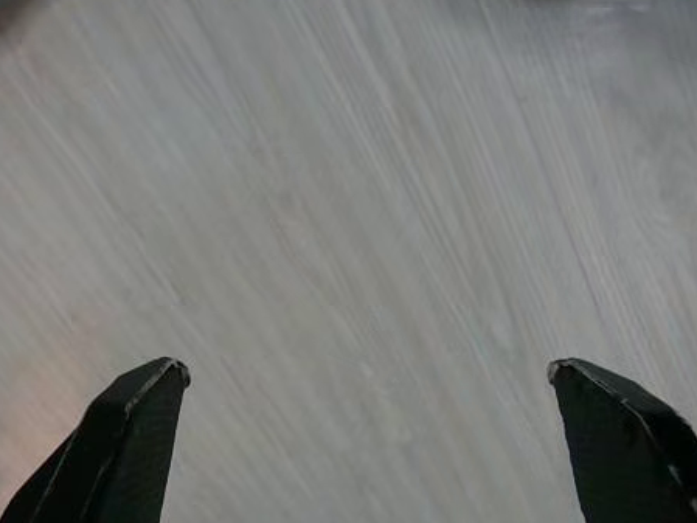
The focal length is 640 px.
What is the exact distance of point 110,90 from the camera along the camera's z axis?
56.1 centimetres

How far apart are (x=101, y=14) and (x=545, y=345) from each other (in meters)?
0.454

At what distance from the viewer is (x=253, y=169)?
548 millimetres

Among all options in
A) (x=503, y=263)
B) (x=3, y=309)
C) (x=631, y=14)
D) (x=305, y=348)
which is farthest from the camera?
(x=3, y=309)

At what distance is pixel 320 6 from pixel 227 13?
0.079 m

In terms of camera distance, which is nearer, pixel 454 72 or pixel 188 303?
pixel 454 72

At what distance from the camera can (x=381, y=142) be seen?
48.4cm

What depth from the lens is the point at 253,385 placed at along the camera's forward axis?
701mm

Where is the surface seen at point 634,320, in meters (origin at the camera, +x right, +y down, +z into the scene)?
(0.214, 0.045, 0.486)

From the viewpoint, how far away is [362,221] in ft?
1.745

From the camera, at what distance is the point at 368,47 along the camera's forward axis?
0.448 metres

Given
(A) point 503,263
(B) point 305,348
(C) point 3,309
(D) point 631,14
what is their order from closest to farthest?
(D) point 631,14, (A) point 503,263, (B) point 305,348, (C) point 3,309

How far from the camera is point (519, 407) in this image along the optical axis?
22.25 inches

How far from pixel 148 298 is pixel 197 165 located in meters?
0.195

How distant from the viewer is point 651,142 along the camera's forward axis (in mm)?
421

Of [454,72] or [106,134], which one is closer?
[454,72]

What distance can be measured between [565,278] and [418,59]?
19.5 centimetres

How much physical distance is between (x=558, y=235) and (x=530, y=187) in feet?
0.140

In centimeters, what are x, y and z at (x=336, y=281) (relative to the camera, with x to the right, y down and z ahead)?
(-1.2, 1.9, 58.0)

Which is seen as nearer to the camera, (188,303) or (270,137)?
(270,137)

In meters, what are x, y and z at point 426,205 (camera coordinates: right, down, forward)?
(0.059, -0.043, 0.497)

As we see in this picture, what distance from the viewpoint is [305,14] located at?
17.85 inches

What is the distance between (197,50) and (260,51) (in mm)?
58
